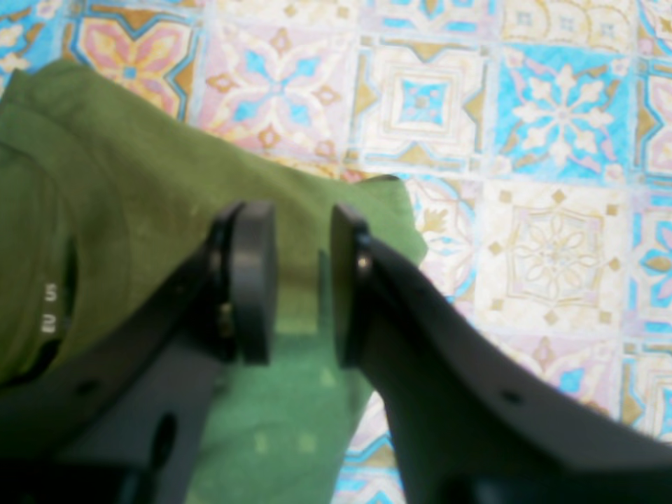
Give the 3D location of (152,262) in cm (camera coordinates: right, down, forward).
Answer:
(-9.2, 0.5, 18.4)

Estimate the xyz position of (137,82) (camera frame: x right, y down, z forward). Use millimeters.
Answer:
(-118, -101, 217)

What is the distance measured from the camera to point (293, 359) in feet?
0.617

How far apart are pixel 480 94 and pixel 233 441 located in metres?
0.243

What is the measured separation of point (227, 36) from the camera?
0.744 ft

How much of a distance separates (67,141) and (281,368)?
160 millimetres

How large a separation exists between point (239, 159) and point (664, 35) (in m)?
0.287

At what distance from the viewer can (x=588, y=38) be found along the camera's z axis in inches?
10.27

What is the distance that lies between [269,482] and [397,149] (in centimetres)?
19.7

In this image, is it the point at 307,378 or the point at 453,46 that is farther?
the point at 453,46

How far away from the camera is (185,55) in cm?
22.2

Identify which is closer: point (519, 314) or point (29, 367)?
point (29, 367)

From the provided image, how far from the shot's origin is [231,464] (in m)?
0.183

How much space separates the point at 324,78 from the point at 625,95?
0.628ft

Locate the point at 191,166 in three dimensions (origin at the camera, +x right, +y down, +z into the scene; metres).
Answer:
(-0.075, -0.044, 0.192)

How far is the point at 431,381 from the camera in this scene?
0.223 ft

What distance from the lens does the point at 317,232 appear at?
19.7 centimetres

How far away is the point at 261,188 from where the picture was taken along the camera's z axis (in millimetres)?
196

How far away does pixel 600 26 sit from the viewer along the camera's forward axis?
0.263 metres

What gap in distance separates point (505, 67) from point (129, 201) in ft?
0.778

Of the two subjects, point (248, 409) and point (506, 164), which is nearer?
point (248, 409)
